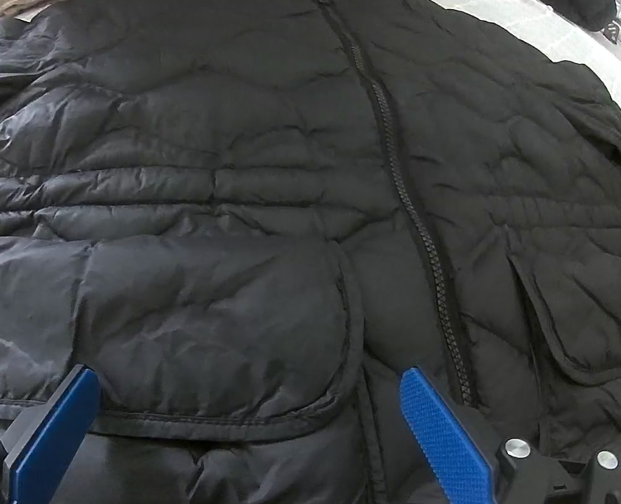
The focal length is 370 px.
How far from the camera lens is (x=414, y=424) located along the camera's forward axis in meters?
0.104

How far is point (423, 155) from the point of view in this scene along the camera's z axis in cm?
22.8

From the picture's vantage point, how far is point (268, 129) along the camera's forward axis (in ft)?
0.661

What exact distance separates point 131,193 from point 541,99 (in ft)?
1.258

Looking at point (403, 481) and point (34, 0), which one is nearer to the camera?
point (403, 481)

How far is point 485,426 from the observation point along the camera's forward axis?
0.080m

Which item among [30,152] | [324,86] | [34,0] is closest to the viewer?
[30,152]

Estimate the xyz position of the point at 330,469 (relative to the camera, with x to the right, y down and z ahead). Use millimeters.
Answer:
(9, 73, 112)

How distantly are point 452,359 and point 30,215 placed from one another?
220 mm

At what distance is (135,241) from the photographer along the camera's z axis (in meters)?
0.131

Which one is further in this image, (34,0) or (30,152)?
(34,0)

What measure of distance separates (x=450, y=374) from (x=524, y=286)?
2.60 inches

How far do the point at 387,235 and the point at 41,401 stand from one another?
172 millimetres

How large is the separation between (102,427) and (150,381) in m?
0.024

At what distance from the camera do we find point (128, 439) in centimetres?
10.3

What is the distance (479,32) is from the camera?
37.4cm

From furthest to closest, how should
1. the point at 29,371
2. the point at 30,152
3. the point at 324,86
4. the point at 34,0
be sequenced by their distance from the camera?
1. the point at 34,0
2. the point at 324,86
3. the point at 30,152
4. the point at 29,371

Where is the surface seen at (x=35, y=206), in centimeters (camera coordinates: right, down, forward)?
(-13.7, -2.5, 15.1)

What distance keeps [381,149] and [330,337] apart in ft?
0.432

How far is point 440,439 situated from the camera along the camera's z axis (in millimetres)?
86

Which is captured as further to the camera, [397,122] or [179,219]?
[397,122]

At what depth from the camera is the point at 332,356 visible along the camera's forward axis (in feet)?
0.428

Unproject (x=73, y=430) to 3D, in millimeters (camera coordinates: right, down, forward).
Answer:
(-63, 49, 79)
